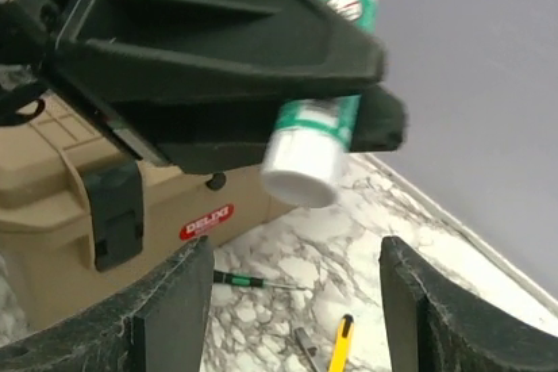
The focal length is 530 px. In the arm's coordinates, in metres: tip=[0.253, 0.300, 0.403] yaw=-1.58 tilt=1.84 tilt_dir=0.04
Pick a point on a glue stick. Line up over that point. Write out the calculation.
Glue stick: pixel (308, 144)
Going straight down, the gripper lands at: (294, 250)
Gap right in the picture ≈ -0.002 m
Gap up in the picture ≈ -0.005 m, ignoring height (the point only appears above the landing spot because of the viewpoint)
Picture right, in the arm's axes = (cos(yaw), sin(yaw)) = (cos(-1.58), sin(-1.58)) = (-0.009, -1.000)
Picture up, in the arm's axes = (-sin(yaw), cos(yaw)) = (1.000, -0.009)
Move = gap right × picture right + gap up × picture up = -0.002 × (-0.009, -1.000) + (-0.005) × (1.000, -0.009) = (-0.005, 0.002) m
Goal = tip + move = (0.253, 0.300) + (-0.005, 0.002) = (0.248, 0.302) m
Distance to move = √((-0.005)² + 0.002²) = 0.005 m
Lined up before the move (within 0.02 m)? 0.005 < 0.02, so yes
